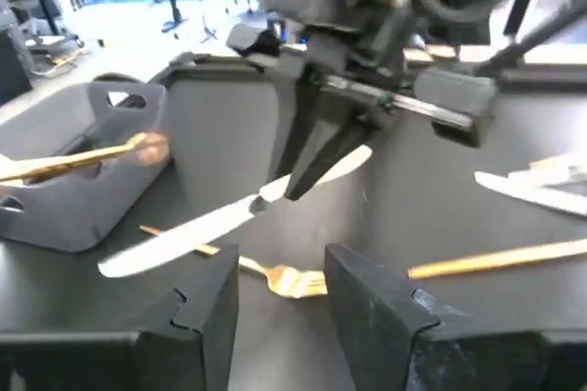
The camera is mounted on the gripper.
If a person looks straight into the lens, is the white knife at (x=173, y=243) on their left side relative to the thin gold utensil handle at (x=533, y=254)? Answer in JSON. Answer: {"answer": "no"}
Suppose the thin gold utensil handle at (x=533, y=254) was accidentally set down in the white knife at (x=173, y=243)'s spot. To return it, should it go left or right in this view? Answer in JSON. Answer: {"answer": "right"}
